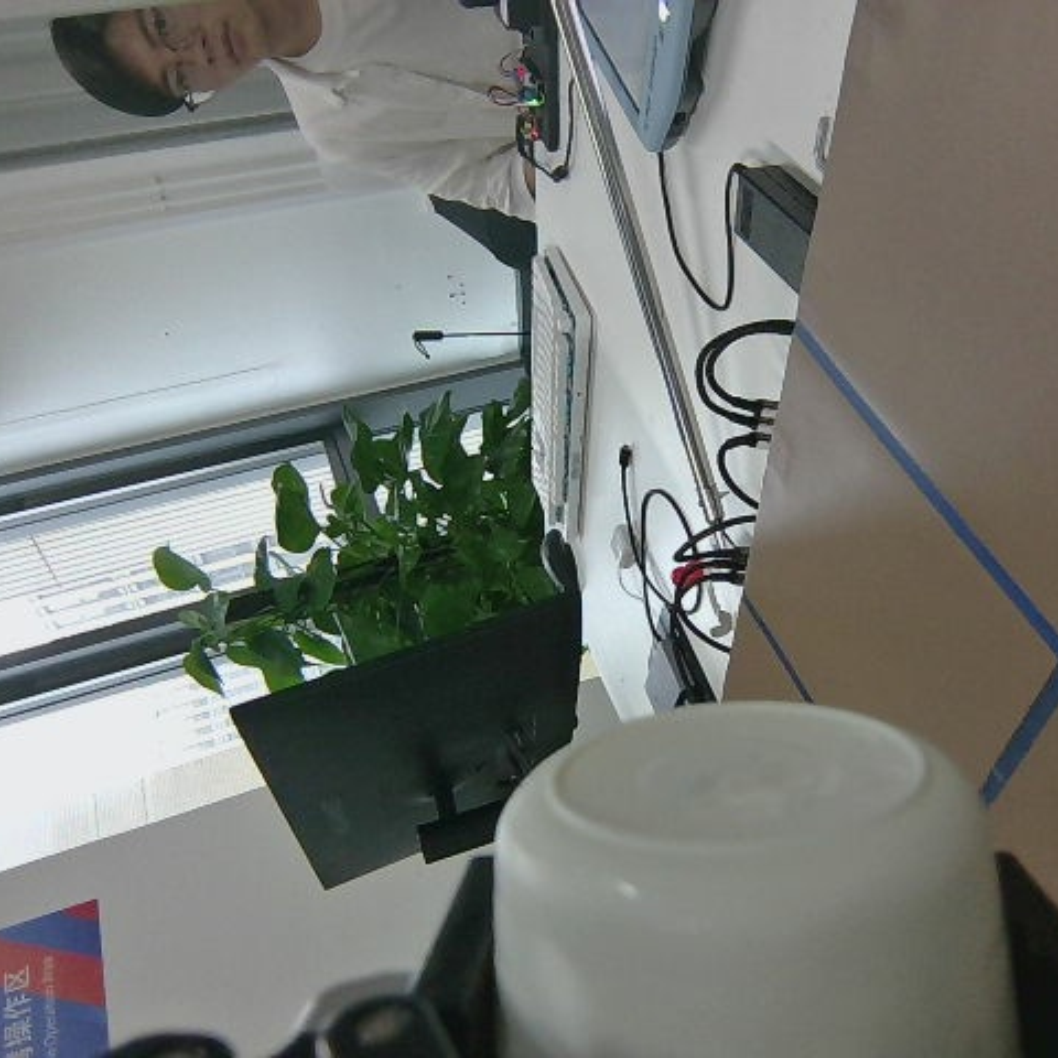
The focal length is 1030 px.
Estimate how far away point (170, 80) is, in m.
1.346
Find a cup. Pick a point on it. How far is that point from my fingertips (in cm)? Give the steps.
Where the fingertips would meet: at (739, 898), depth ≈ 16.0 cm
Cup: at (735, 880), depth ≈ 9.8 cm
Forward = object depth − fingertip depth = 9.8 − 16.0 = -6.2 cm
Right of the fingertips ≈ -0.5 cm
Down from the fingertips ≈ -2.4 cm
Distance = √(forward² + right² + down²) = √((-6.2)² + (-0.5)² + (-2.4)²) = 6.7 cm
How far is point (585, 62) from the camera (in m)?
0.811
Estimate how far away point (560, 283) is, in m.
1.171
